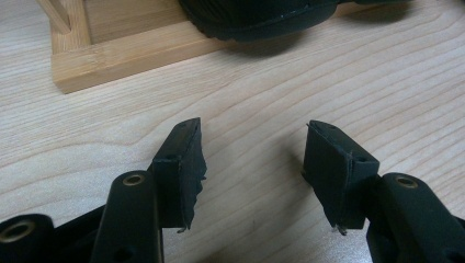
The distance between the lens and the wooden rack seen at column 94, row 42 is 0.14 m.
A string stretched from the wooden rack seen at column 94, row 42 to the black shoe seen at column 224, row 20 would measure 0.08 m.
